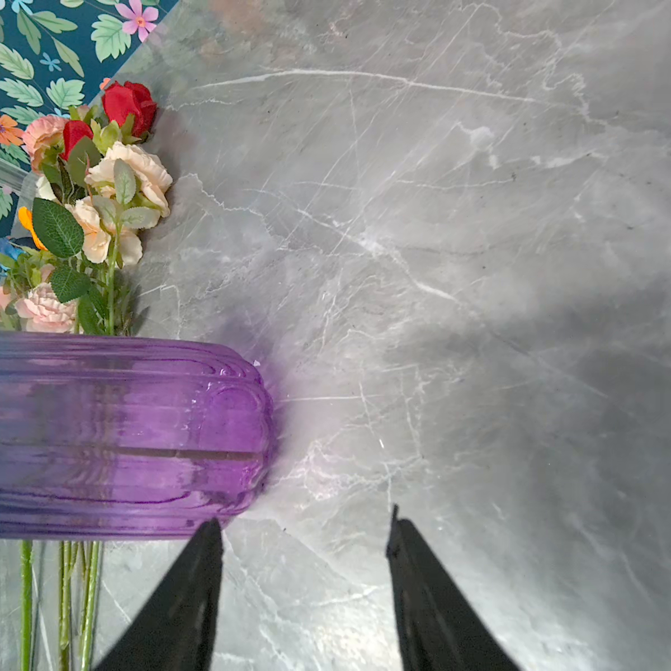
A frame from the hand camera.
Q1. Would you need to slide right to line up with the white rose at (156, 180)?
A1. no

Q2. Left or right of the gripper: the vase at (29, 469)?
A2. That's left.

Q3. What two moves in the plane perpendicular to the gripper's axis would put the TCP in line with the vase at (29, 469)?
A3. Go 4.7 in to the left and 1.6 in down.

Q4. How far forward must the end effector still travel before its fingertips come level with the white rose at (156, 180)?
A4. 12.2 in in the pointing direction.

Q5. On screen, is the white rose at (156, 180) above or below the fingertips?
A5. In the photo, the white rose at (156, 180) is above the fingertips.

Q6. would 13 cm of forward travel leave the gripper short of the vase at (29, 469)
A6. no

